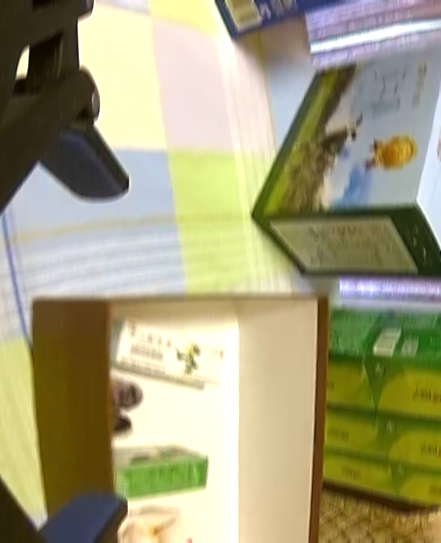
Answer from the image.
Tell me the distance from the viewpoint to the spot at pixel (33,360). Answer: 36.3 cm
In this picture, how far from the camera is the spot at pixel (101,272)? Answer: 41.7 cm
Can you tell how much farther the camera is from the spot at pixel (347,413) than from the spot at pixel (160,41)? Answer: 8.0 cm
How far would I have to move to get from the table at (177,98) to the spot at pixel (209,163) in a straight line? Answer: 7.9 cm
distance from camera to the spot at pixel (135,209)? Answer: 44.4 cm
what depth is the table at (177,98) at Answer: 47.9 cm
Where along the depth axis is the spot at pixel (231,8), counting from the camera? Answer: 50.4 cm
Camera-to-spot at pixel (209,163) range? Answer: 51.1 cm
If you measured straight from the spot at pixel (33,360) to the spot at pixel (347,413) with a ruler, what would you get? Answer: 36.2 cm
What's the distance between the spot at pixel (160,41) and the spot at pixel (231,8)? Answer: 10.8 cm
